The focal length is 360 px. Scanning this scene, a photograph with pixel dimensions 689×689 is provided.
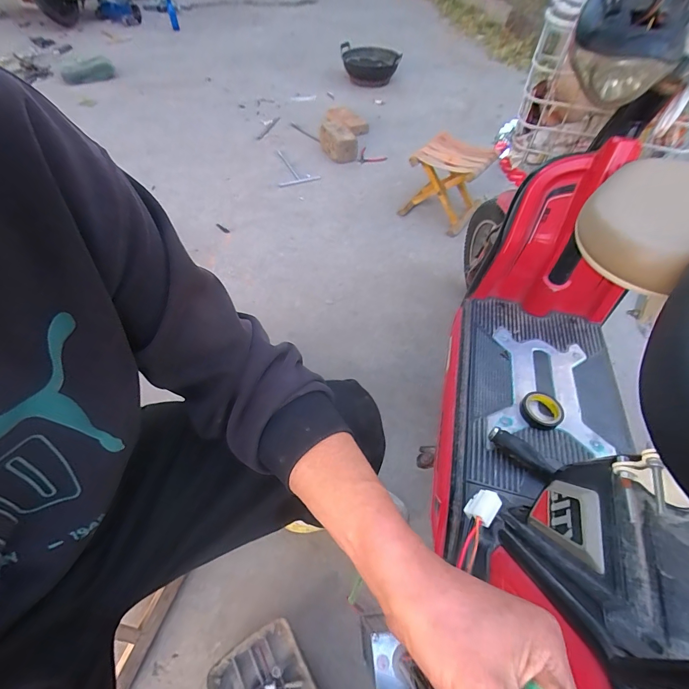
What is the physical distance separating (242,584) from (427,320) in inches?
33.96

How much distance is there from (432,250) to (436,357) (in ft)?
1.63

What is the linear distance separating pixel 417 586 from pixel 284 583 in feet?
2.09

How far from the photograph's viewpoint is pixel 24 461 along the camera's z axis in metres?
0.25

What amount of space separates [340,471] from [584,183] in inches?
25.73

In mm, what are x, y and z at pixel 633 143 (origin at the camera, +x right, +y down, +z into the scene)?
(441, -307, 548)

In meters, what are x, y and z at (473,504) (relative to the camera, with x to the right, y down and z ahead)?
(0.107, 0.133, 0.299)

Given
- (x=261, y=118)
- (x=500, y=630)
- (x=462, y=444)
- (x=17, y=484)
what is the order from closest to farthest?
(x=500, y=630)
(x=17, y=484)
(x=462, y=444)
(x=261, y=118)

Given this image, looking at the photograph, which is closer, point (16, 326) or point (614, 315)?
point (16, 326)

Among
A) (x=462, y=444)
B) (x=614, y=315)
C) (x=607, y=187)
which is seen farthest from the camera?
(x=614, y=315)

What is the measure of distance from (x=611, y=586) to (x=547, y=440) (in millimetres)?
293

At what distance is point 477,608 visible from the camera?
0.661 feet

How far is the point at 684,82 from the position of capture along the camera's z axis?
46.7 cm

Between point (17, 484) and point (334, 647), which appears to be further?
point (334, 647)

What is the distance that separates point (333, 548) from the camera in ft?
2.46

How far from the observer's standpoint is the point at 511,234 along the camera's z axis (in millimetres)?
673

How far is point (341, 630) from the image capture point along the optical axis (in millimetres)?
667

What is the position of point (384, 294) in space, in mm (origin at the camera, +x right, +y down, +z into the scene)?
(132, -168, 1202)

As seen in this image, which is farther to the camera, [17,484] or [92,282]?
[17,484]

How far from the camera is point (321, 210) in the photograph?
1.43 m

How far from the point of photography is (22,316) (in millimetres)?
201

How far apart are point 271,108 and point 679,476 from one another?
7.164 ft

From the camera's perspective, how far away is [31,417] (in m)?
0.24
